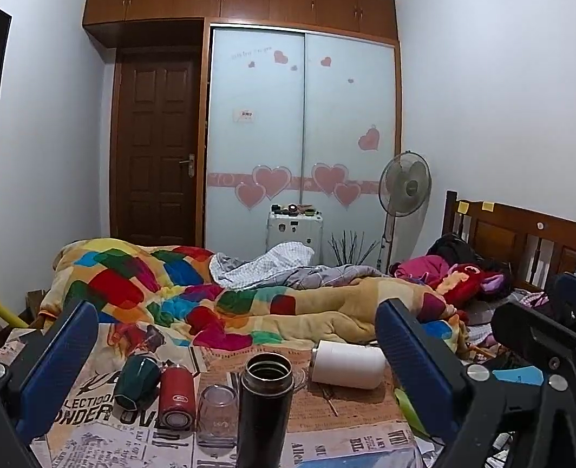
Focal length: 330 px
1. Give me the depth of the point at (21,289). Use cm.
144.0 centimeters.
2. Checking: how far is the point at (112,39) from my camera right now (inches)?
88.0 inches.
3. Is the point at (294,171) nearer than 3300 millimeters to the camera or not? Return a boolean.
True
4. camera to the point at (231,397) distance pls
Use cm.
45.0 centimeters.
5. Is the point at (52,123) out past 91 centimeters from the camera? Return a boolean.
True
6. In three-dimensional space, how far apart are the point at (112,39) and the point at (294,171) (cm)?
198.1 centimeters.
